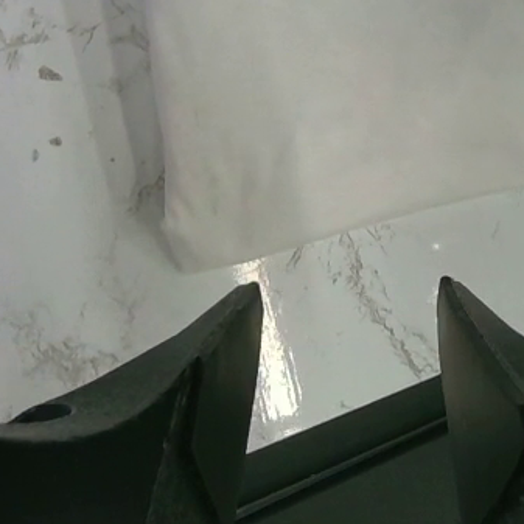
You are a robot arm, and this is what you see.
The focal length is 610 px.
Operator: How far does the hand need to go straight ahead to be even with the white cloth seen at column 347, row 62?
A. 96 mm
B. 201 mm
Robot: B
